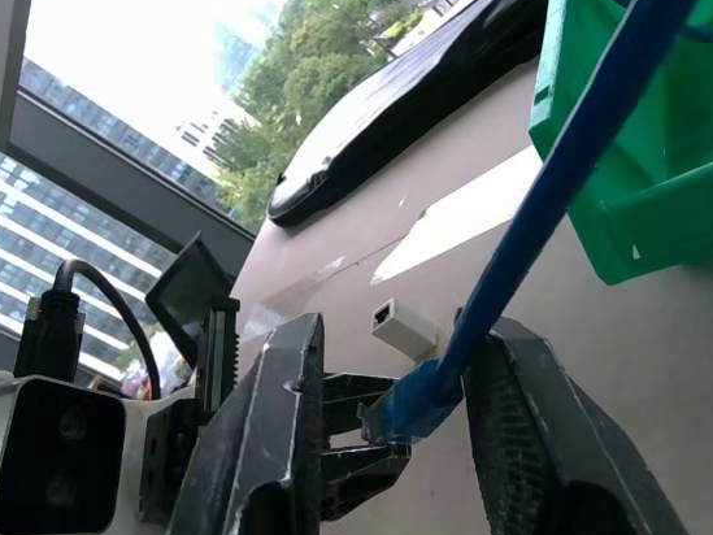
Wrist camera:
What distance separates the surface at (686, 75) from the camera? Relative to the camera, the surface at (686, 75) sits at a depth of 24 centimeters.
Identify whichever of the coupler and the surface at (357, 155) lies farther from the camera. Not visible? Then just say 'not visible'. Checking the coupler against the surface at (357, 155), the farther from the camera turns out to be the surface at (357, 155).
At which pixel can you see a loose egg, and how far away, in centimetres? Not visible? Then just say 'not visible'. not visible
